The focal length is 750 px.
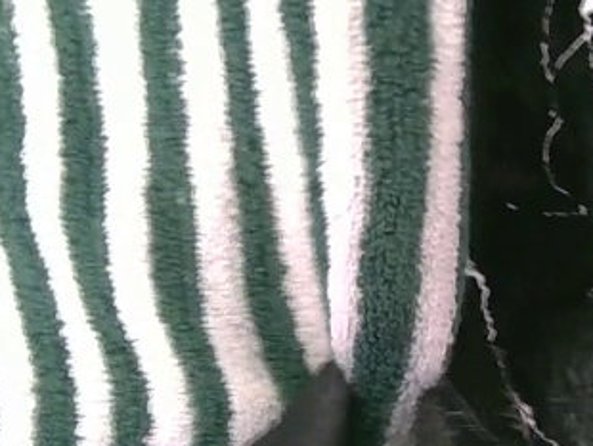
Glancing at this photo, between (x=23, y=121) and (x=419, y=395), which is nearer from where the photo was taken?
(x=419, y=395)

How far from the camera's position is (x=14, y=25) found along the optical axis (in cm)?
15.2

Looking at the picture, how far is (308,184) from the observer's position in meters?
0.138

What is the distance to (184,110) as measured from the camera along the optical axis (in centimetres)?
14.6

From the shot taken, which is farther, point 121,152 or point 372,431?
point 121,152

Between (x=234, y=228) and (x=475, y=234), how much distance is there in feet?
0.151

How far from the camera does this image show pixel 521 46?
0.443 ft

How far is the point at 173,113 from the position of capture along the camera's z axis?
146 mm

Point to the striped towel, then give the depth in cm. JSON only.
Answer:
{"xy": [67, 157], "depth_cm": 15.3}

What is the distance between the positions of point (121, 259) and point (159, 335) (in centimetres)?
1.7

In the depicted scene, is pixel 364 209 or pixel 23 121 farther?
pixel 23 121

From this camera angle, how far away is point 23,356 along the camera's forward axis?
15.9 centimetres

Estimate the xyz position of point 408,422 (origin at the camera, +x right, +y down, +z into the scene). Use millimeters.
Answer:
(20, 35, 127)

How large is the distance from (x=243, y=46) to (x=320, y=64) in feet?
0.049

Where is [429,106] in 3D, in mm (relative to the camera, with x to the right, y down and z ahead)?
(23, -20, 129)

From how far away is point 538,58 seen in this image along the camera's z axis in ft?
0.441

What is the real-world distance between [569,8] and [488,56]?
0.016 m

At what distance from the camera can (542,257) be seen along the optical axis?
0.454 feet
